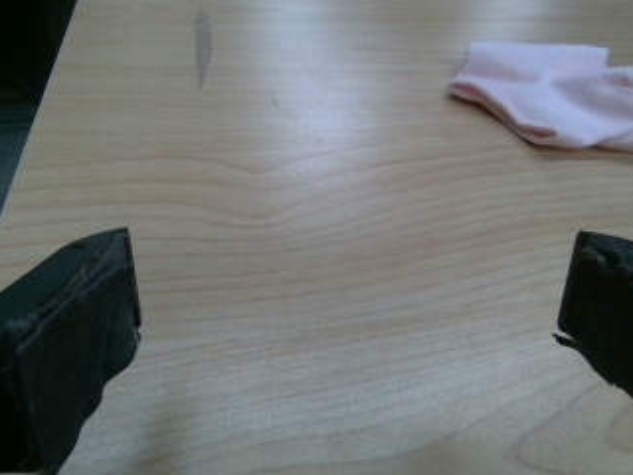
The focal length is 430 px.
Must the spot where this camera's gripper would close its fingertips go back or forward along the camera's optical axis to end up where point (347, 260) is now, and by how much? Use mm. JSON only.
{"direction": "forward", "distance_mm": 32}

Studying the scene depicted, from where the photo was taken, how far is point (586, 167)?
0.648 feet

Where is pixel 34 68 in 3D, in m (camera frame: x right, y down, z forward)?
(-0.744, -0.446, 1.095)

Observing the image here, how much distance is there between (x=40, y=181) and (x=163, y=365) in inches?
3.49

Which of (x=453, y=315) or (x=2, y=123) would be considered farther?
(x=2, y=123)

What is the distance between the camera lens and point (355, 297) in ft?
0.446

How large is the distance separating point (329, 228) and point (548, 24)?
0.270m

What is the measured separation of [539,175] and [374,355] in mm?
120

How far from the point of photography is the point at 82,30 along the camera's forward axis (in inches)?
8.93

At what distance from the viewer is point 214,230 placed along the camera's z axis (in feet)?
0.479

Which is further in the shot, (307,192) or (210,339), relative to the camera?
(307,192)

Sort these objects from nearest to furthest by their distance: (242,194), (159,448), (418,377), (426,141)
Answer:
(159,448)
(418,377)
(242,194)
(426,141)

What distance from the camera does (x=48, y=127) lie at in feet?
0.562

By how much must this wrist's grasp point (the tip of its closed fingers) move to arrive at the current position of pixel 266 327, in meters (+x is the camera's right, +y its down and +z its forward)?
(-0.022, 0.020, 0.012)

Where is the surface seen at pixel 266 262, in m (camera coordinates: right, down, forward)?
(-0.017, 0.008, 0.140)

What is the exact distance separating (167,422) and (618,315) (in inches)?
3.95

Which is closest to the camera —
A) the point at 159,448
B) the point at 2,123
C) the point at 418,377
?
the point at 159,448

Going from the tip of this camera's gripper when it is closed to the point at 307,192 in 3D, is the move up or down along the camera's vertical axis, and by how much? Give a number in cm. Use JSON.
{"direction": "up", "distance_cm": 2.3}

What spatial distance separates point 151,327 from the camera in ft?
0.396

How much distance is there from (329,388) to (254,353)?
0.023 m

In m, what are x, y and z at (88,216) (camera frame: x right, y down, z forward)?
(-0.078, -0.007, 0.144)

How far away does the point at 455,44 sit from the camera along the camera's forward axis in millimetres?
268

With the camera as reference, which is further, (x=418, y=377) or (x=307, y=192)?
(x=307, y=192)

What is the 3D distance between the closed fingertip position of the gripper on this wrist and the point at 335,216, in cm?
4.7

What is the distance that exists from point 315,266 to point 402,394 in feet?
0.156

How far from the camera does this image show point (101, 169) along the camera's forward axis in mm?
159

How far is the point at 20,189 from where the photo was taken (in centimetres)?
14.8
